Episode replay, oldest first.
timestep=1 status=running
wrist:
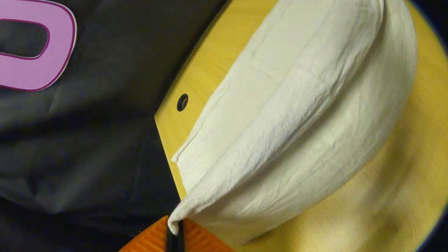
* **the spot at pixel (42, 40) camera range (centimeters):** 27
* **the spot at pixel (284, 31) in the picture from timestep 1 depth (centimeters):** 30
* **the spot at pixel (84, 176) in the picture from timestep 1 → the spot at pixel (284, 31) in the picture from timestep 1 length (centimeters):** 74
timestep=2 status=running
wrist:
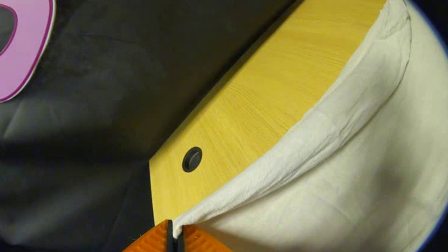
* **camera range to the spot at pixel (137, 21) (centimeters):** 27
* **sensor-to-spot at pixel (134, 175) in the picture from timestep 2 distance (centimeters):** 46
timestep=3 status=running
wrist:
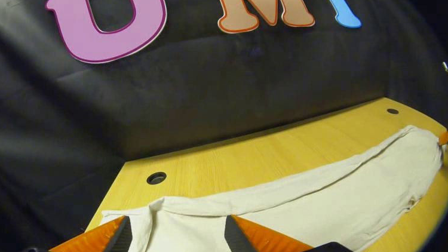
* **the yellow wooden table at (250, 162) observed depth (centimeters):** 45
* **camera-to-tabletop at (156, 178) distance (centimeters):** 44
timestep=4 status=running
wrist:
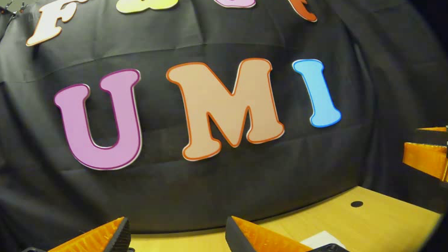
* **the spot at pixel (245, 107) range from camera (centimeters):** 54
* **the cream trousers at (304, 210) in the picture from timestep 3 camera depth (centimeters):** 25
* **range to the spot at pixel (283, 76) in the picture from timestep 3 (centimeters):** 49
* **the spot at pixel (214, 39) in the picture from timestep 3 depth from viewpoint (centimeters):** 39
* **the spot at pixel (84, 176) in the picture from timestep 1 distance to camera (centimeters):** 51
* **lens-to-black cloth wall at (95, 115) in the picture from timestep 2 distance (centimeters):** 32
